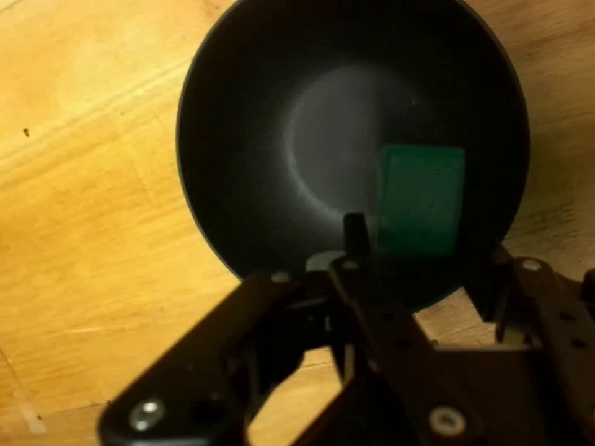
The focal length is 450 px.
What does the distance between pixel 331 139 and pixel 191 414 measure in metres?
0.221

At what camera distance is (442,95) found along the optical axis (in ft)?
0.792

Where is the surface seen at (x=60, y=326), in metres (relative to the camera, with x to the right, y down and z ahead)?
(-0.199, 0.087, 0.402)

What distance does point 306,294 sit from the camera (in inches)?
4.74

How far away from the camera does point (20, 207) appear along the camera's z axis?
383 mm

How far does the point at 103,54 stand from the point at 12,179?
0.135 meters

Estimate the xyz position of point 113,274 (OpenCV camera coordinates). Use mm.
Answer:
(-144, 40, 370)

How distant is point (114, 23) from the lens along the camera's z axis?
1.037ft

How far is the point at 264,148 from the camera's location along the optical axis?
28.3 centimetres

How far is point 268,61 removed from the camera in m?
0.259

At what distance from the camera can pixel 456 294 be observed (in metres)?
0.285

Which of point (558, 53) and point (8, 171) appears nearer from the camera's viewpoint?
point (558, 53)

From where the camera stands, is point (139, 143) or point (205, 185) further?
point (139, 143)

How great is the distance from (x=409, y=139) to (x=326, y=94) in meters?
0.057

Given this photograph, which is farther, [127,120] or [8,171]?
[8,171]

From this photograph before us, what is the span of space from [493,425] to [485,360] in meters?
0.017

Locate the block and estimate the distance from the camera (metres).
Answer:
(421,202), 0.157 metres

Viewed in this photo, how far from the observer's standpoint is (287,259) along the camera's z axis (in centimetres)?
27.5
